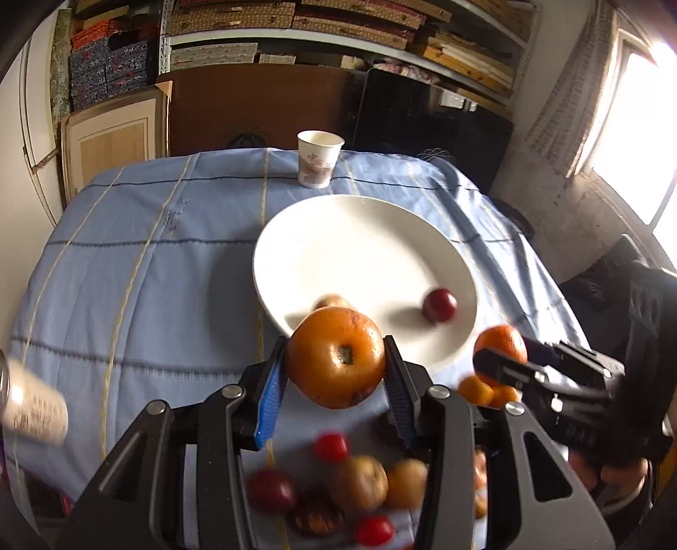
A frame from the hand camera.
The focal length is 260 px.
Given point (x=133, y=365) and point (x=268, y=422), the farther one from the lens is point (x=133, y=365).
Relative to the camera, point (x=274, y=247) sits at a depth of 27.5 centimetres.
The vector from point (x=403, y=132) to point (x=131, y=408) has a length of 133.7 centimetres.
